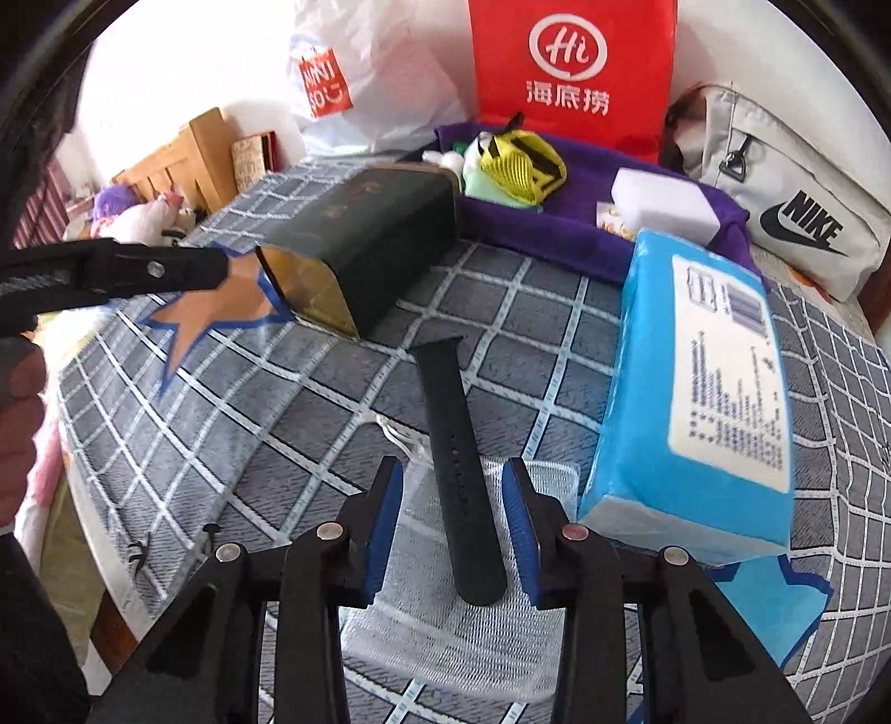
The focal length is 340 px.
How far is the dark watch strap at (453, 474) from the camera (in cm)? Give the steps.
Real size: about 2.1 cm
Endpoints: (435, 478), (482, 469)
Size in pixels = sqrt((482 - 435)^2 + (478 - 469)^2) = 48 px
Depth = focal length * real size / size in pixels = 340 * 2.1 / 48 = 14.9 cm
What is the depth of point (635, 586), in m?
0.056
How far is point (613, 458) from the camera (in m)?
0.099
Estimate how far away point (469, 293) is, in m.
0.214
